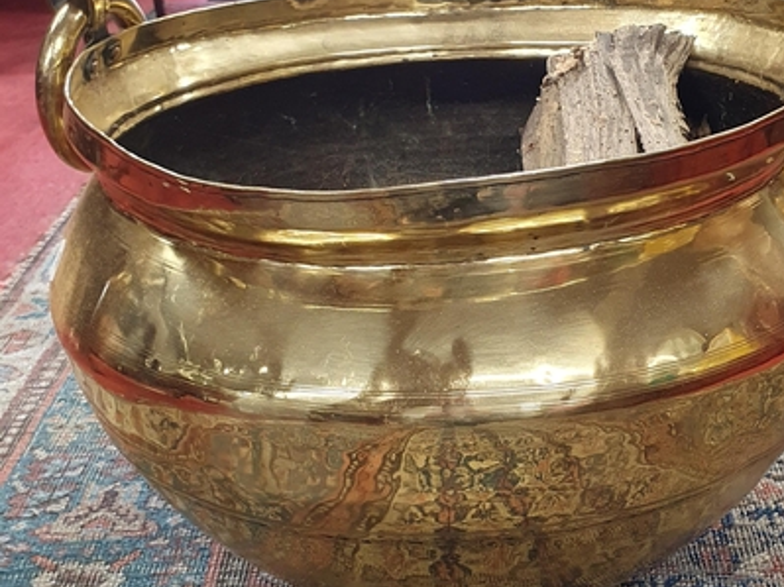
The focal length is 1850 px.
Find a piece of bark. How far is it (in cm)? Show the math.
Position in the image: (610, 99)
Opposite edges: (523, 154), (692, 44)
Size in the image = sqrt((692 - 523)^2 + (154 - 44)^2) = 202 px
Actual size: about 14.9 cm
Distance from the camera = focal length * actual size / size in the image = 1850 * 14.9 / 202 = 136.5 cm
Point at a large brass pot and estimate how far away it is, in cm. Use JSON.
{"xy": [462, 289], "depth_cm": 107.1}
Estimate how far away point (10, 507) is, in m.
1.462
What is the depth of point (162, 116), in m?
1.361
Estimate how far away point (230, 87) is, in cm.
140.8
